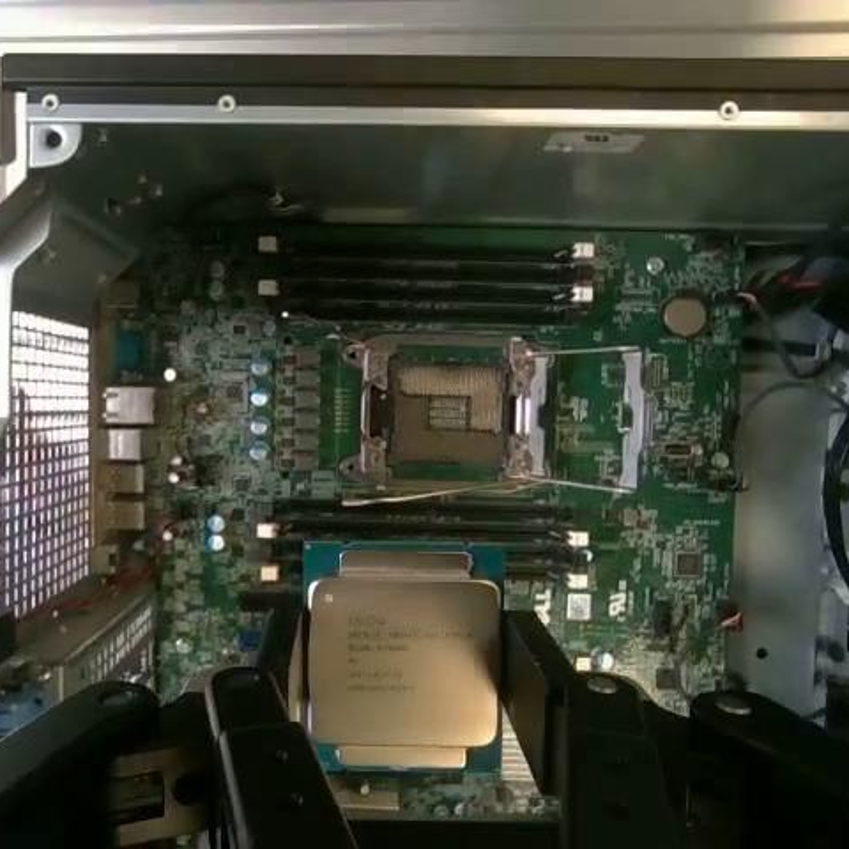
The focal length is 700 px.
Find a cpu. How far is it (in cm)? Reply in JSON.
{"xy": [405, 664], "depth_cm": 13.4}
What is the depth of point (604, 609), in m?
0.35
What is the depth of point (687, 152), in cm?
21.6
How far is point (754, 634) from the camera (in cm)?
35.0
